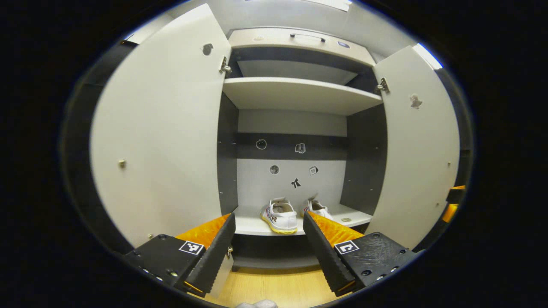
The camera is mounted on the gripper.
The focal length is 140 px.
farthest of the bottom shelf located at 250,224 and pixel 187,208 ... the bottom shelf located at 250,224
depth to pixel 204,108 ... 217mm
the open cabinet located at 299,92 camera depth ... 355mm
